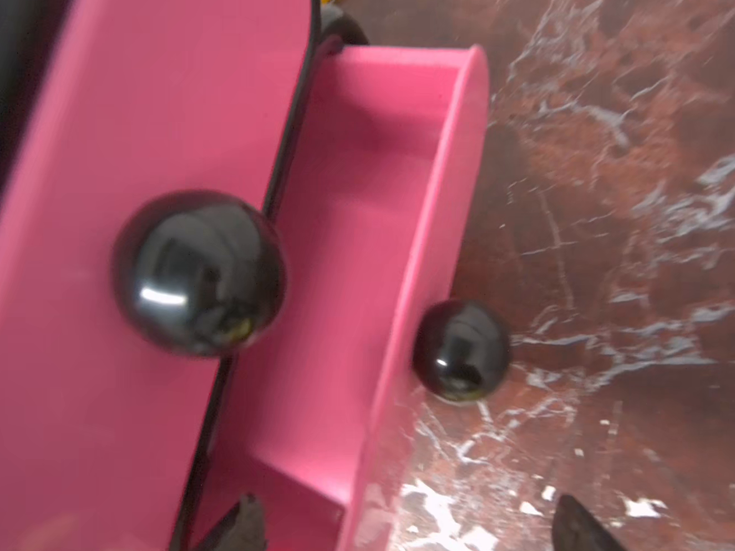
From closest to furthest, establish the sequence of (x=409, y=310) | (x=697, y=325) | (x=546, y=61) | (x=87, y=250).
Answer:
1. (x=87, y=250)
2. (x=409, y=310)
3. (x=697, y=325)
4. (x=546, y=61)

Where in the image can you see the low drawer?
(450, 204)

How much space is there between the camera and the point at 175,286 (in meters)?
0.07

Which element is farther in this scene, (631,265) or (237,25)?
(631,265)

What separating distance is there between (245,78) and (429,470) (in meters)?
0.18

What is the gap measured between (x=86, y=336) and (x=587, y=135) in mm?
232

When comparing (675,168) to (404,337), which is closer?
(404,337)

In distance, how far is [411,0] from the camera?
263 millimetres

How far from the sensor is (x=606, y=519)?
0.16 meters

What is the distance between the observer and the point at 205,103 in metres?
0.08

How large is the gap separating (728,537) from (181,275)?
0.23 m

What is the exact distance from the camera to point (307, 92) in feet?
0.36

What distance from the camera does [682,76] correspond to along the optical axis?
0.623ft

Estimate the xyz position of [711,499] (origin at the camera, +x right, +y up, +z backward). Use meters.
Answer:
(0.155, -0.094, -0.148)

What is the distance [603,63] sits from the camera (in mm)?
206

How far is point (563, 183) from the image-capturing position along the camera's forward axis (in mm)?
201

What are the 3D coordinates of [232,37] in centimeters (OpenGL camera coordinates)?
(-2.8, 4.7, -8.6)

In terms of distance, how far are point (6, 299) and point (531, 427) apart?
0.20m
